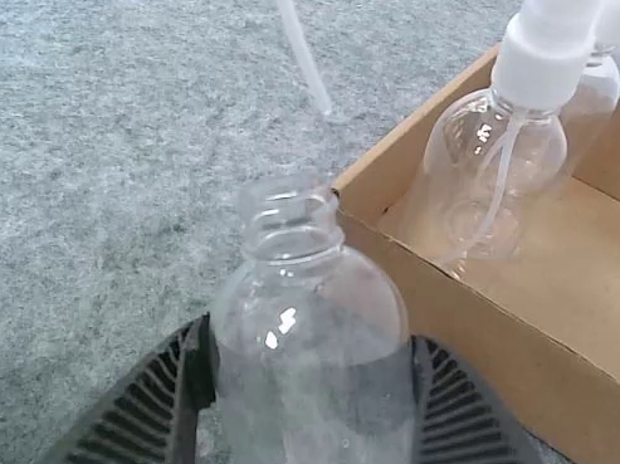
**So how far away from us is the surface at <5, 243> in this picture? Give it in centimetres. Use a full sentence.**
Seen from the camera, the surface at <5, 243> lies at a depth of 23.8 cm.

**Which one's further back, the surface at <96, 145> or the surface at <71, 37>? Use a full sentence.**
Of the surface at <96, 145> and the surface at <71, 37>, the one with the larger depth is the surface at <71, 37>.

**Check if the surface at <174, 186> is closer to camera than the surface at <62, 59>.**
yes

